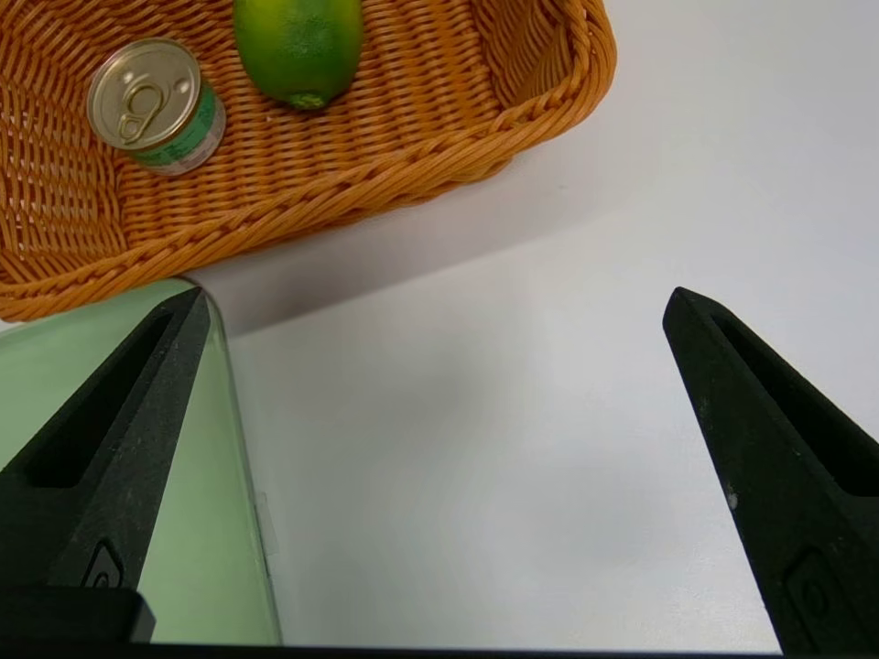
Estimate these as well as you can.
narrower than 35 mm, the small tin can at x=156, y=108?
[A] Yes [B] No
[B]
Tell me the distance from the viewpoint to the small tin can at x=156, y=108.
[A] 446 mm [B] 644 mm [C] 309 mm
[C]
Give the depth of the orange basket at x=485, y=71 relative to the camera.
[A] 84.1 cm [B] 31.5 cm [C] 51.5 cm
[B]
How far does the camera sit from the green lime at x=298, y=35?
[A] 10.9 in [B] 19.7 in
[A]
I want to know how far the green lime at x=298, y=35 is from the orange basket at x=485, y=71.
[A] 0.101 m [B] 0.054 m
[A]
